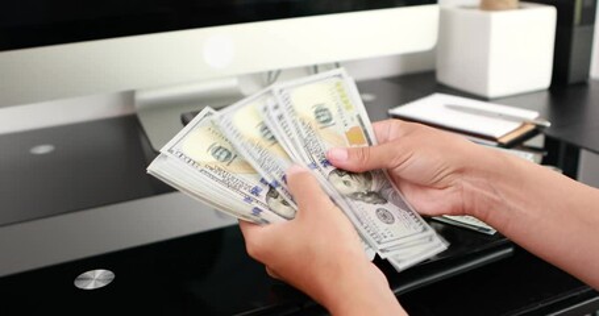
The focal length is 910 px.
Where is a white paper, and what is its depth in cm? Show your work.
Pixel: (462, 119)
Edges: (390, 109), (537, 116)
Apparent size = sqrt((537 - 390)^2 + (116 - 109)^2) = 147 px
Actual size ≈ 16.2 cm
Distance = focal length * actual size / apparent size = 910 * 16.2 / 147 = 100.3 cm
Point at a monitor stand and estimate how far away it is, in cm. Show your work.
Pixel: (179, 103)
Edges: (140, 121), (238, 83)
Apparent size = sqrt((238 - 140)^2 + (121 - 83)^2) = 105 px
Actual size ≈ 12.3 cm
Distance = focal length * actual size / apparent size = 910 * 12.3 / 105 = 106.6 cm
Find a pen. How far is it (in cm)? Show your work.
Pixel: (499, 115)
Edges: (445, 105), (550, 124)
Apparent size = sqrt((550 - 445)^2 + (124 - 105)^2) = 107 px
Actual size ≈ 11.5 cm
Distance = focal length * actual size / apparent size = 910 * 11.5 / 107 = 97.8 cm
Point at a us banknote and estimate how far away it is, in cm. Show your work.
Pixel: (346, 128)
Edges: (299, 80), (400, 244)
Apparent size = sqrt((400 - 299)^2 + (244 - 80)^2) = 193 px
Actual size ≈ 17.1 cm
Distance = focal length * actual size / apparent size = 910 * 17.1 / 193 = 80.6 cm
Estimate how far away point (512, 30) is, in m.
1.091
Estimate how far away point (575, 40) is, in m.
1.147
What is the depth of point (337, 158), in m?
0.782
